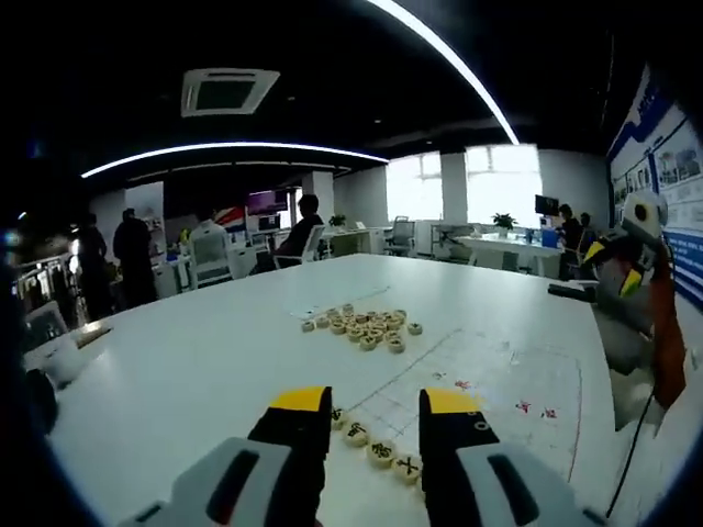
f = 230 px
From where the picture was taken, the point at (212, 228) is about 204.1 centimetres away.
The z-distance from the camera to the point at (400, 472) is 14.3 centimetres.
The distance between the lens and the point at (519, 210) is 368.1 centimetres.
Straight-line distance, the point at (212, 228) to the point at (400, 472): 264.1 centimetres.
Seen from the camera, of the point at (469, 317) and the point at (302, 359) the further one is the point at (469, 317).
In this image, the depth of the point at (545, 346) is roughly 30.3 centimetres.
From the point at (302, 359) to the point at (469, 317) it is 33.4 centimetres.
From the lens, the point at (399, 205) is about 560.6 centimetres away.
